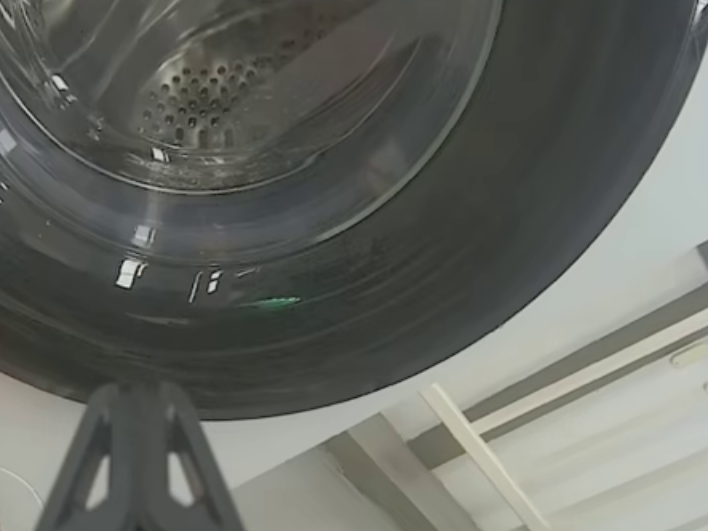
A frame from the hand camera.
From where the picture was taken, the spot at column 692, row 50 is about 422 mm away.
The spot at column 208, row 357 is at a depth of 474 mm.
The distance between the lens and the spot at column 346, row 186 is 478 mm.
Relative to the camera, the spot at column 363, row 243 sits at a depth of 470 mm.
